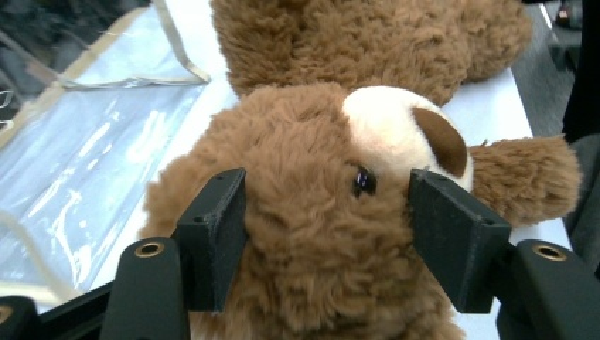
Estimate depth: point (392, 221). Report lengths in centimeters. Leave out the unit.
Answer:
9.6
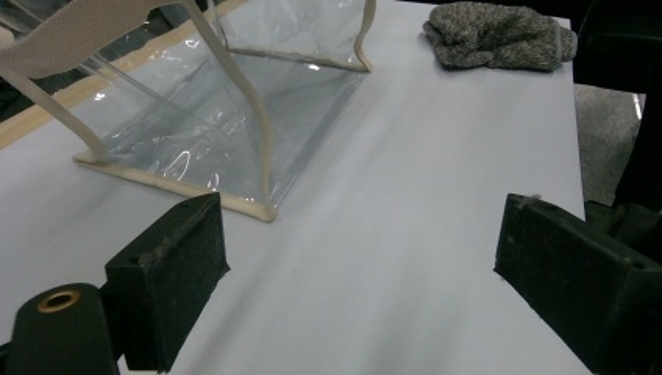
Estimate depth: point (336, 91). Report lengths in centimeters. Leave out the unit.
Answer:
38.2
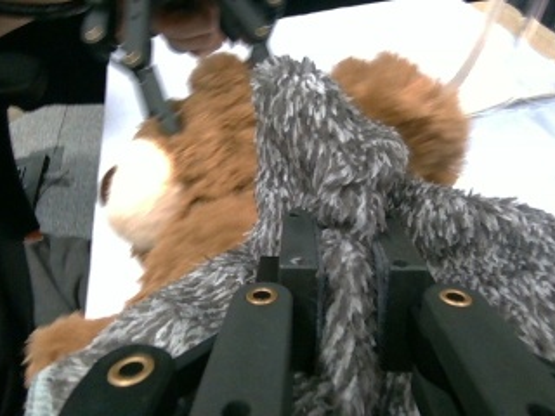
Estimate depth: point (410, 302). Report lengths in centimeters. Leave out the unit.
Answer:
7.4
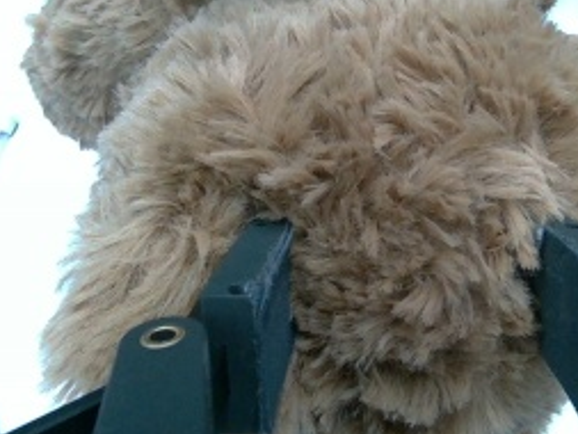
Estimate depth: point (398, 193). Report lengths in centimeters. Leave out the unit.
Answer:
8.8
